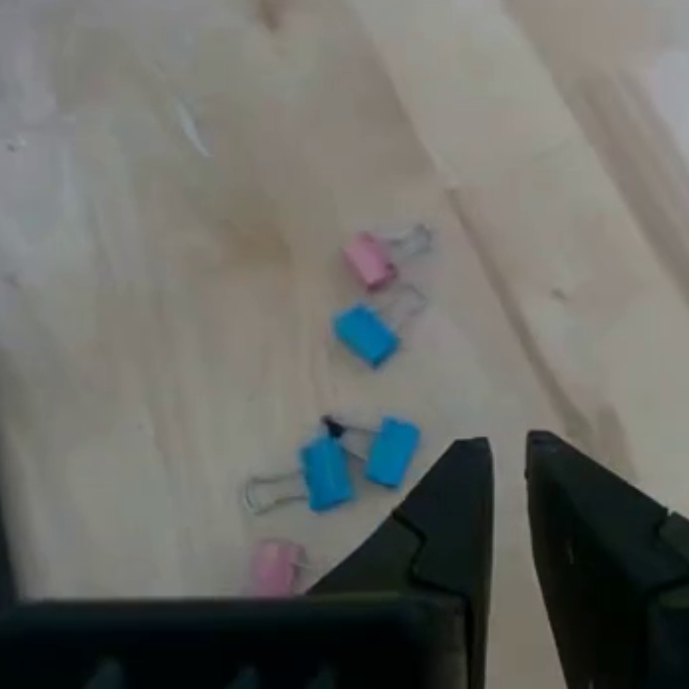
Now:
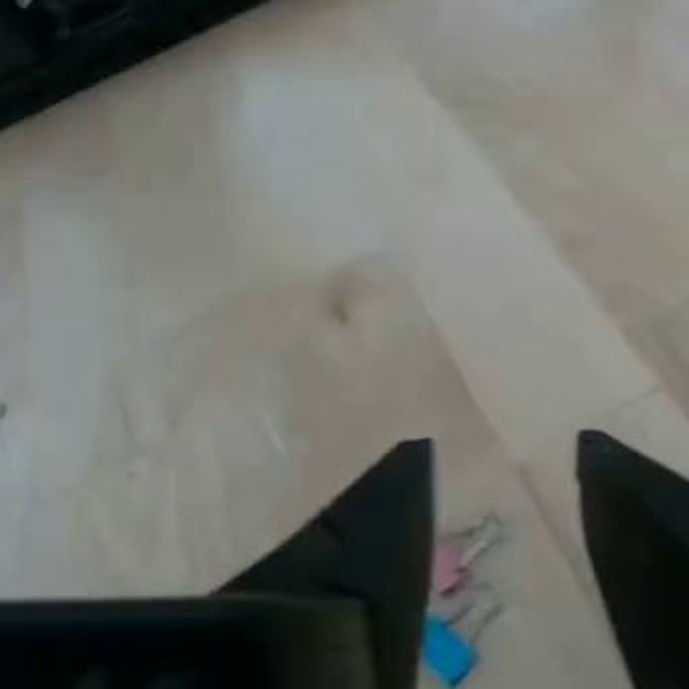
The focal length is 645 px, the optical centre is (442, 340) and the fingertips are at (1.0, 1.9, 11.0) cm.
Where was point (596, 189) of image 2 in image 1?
out of view
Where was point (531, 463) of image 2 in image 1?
[460, 189]
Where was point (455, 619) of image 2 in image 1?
[381, 310]
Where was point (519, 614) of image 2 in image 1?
[443, 317]
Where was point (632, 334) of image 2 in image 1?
[564, 90]
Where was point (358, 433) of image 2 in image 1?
[287, 146]
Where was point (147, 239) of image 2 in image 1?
out of view
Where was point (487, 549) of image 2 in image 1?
[415, 255]
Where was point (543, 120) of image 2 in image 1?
out of view
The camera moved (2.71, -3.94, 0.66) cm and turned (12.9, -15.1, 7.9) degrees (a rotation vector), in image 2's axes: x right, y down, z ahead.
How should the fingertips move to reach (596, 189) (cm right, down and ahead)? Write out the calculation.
In image 1: out of view, so can't triangulate
Depth: about 22.3 cm
Right of the camera = (x - centre x) * depth / focal length = (596 - 442) * 22.3 / 645 = 5.3 cm
Down from the camera = (y - centre y) * depth / focal length = (189 - 340) * 22.3 / 645 = -5.2 cm
From the fingertips = (right, down, depth) - fingertips = (5.3, -5.2, 22.3) - (1.0, 1.9, 11.0) = (4.3, -7.1, 11.3) cm
If I closed now, would that point be between the fingertips? no
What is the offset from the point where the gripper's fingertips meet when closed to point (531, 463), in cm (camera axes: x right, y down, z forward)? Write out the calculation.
In image 1: (460, 189)
Lens distortion: small
With the camera's turn undone = (460, 189) rotated by (-12.9, 15.1, -7.9) degrees = (621, 321)
Shift in y = 321 - 463 = -142 px
Pixels from centre = 321 - 340 = -19 px
Depth = (focal length * move down - pixels from centre * move ahead) / shift = (645 * (-3.94) - (-19) * 0.66) / (-142) = (-2541.3 - (-12.54)) / (-142) = -2528.76 / (-142) = 17.8 cm
Right of the camera = (x - centre x) * depth / focal length = (531 - 442) * 17.8 / 645 = 2.5 cm
Down from the camera = (y - centre y) * depth / focal length = (463 - 340) * 17.8 / 645 = 3.4 cm
From the fingertips = (right, down, depth) - fingertips = (2.5, 3.4, 17.8) - (1.0, 1.9, 11.0) = (1.5, 1.5, 6.8) cm
If I closed now, would that point be between the fingertips? no
